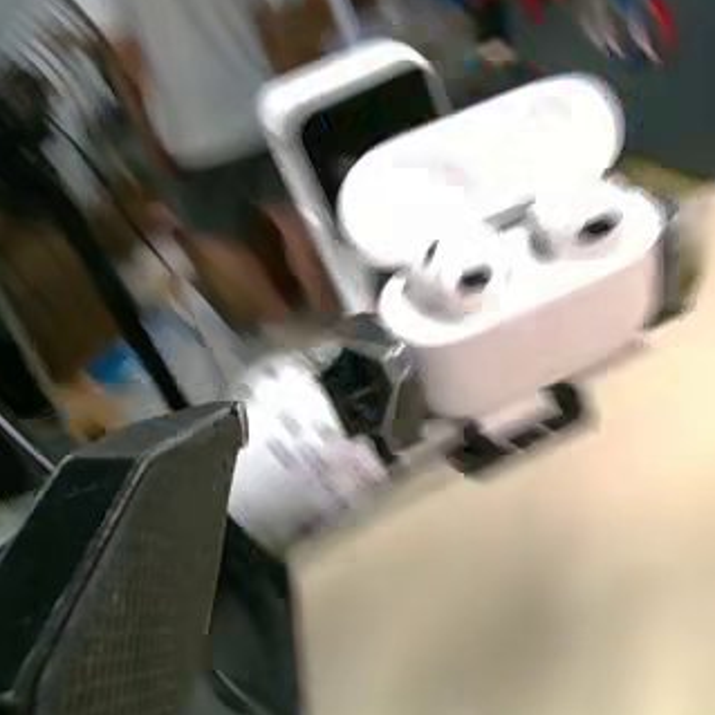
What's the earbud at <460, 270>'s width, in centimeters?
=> I'd estimate 1.8 centimeters.
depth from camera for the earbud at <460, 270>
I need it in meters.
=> Approximately 0.201 meters.
